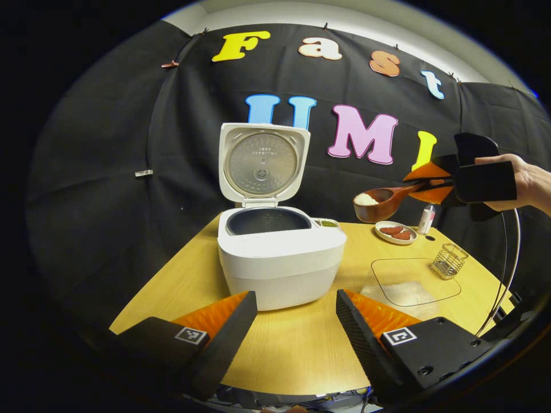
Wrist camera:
[request] which of pixel (350,231) and the wooden table at (293,350) does the camera see from farther away
1. the wooden table at (293,350)
2. pixel (350,231)
[reply] 2
[request] Give me the range from the camera to pixel (182,305).
1. 143 millimetres
2. 639 millimetres
3. 1351 millimetres
4. 302 millimetres
[reply] 4
[request] Estimate the distance from the camera to the small tube at (426,219).
1. 655 millimetres
2. 2084 millimetres
3. 1169 millimetres
[reply] 1
[request] Find which of pixel (330,291) and the white rice cooker at (276,258) lies farther from the camera.
1. the white rice cooker at (276,258)
2. pixel (330,291)
[reply] 2
[request] Guess how far pixel (257,268) is from the lens.
1. 505 millimetres
2. 262 millimetres
[reply] 2
